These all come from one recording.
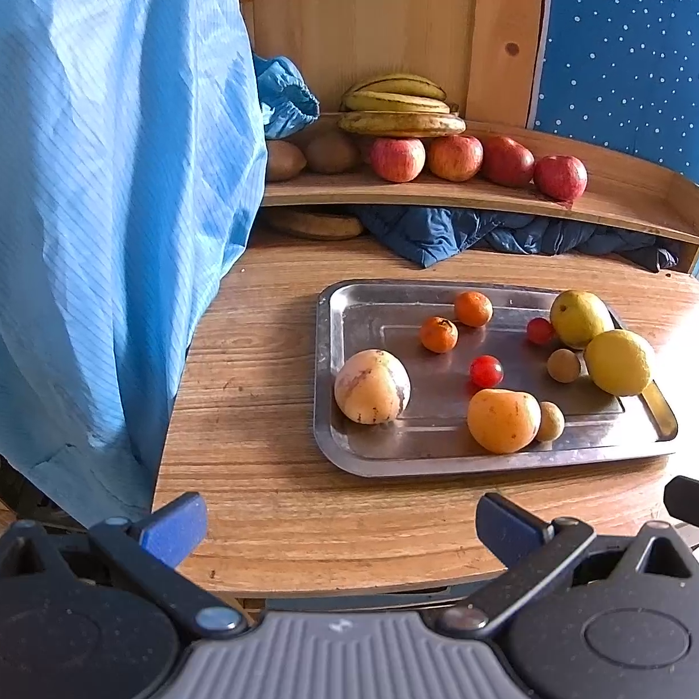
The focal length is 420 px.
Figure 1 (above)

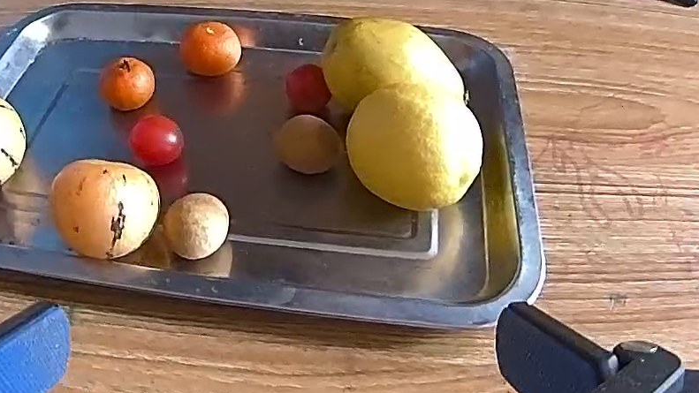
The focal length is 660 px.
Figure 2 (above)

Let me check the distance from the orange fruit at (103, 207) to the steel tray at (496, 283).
The orange fruit at (103, 207) and the steel tray at (496, 283) are 0.160 m apart.
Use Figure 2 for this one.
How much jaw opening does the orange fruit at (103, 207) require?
The width across the orange fruit at (103, 207) works out to 0.045 m.
